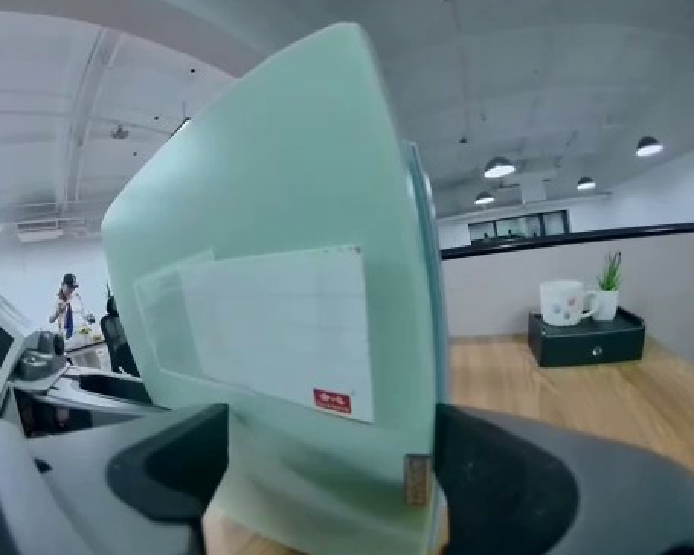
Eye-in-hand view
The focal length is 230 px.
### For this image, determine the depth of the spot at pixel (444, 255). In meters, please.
From the viewpoint of this photo, the spot at pixel (444, 255) is 0.66 metres away.

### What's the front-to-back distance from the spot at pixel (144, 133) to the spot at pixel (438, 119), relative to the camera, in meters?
The front-to-back separation from the spot at pixel (144, 133) back to the spot at pixel (438, 119) is 1.04 metres.

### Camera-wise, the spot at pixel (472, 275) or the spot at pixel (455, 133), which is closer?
Between the spot at pixel (472, 275) and the spot at pixel (455, 133), the one closer to the camera is the spot at pixel (472, 275).

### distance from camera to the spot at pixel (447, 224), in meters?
The distance from the camera to the spot at pixel (447, 224) is 5.60 metres.

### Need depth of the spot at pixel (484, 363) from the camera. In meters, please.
The spot at pixel (484, 363) is at a depth of 0.46 metres.

